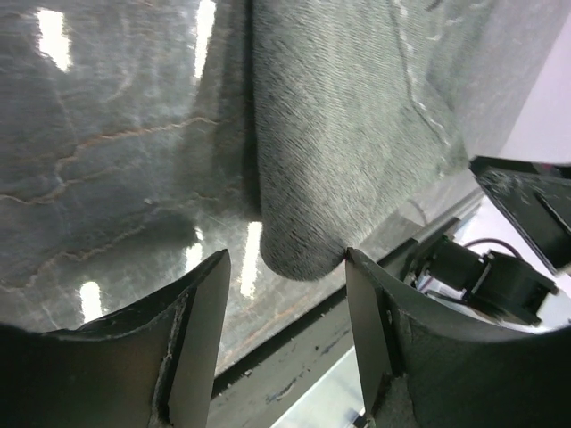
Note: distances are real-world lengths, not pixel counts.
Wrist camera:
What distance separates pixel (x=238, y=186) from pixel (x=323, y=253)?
~0.047m
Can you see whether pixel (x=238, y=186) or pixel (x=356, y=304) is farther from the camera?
Pixel (x=238, y=186)
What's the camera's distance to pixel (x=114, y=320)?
~0.076m
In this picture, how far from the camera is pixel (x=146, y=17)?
~0.095m
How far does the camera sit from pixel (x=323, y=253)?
~0.150m
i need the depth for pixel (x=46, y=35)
~0.081m
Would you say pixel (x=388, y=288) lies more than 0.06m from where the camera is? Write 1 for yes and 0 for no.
1
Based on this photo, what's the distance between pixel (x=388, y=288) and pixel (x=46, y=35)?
~0.107m
